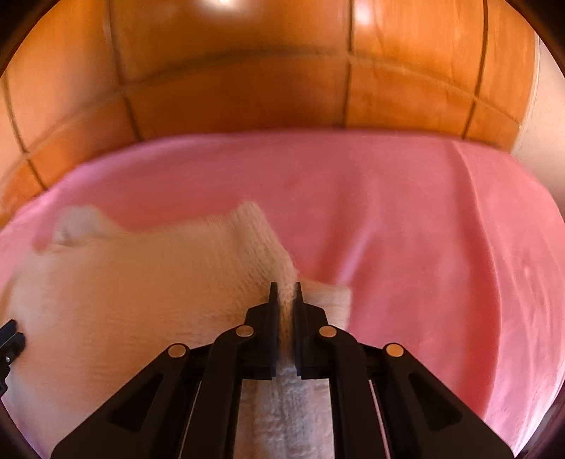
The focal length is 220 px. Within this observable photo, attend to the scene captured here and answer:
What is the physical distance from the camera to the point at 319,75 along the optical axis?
289mm

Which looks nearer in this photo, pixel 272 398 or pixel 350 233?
pixel 272 398

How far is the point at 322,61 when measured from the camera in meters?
0.27

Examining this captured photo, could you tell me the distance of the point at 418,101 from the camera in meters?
0.32

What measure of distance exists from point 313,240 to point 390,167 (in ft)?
0.52

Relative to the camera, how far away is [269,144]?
0.912 ft

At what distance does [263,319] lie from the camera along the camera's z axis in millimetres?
86

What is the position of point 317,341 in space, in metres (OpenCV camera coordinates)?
(0.013, 0.039, 0.074)

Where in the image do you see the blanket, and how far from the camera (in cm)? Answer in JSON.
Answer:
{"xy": [423, 230], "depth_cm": 18.2}

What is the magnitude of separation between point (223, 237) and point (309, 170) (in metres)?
0.14

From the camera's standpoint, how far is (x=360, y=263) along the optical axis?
162mm

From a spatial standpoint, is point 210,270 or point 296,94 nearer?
point 210,270

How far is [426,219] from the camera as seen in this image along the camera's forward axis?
7.49 inches

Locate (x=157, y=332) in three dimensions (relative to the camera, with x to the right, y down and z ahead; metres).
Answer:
(-0.076, 0.058, 0.108)

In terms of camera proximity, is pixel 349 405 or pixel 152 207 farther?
pixel 152 207

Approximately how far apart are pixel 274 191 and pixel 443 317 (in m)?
0.19

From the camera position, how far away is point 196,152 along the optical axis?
0.28 metres

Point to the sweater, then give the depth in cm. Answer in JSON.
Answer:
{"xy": [141, 289], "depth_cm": 12.5}

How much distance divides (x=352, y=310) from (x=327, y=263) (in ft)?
0.14
